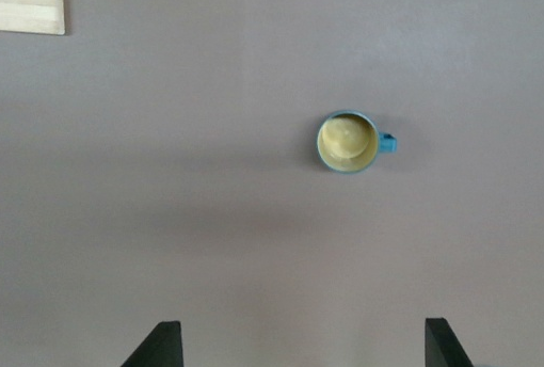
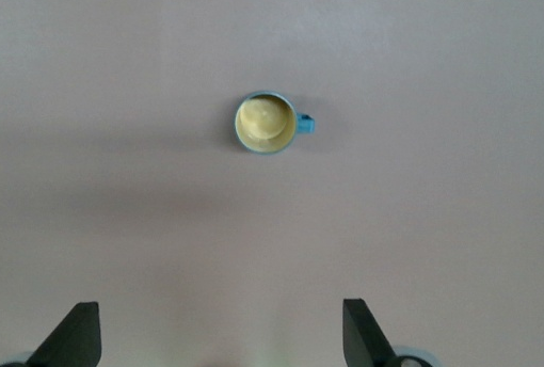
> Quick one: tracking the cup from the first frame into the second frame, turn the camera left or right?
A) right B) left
B
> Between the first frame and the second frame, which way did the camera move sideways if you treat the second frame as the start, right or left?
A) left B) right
A
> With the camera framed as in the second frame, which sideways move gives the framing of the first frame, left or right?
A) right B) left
B
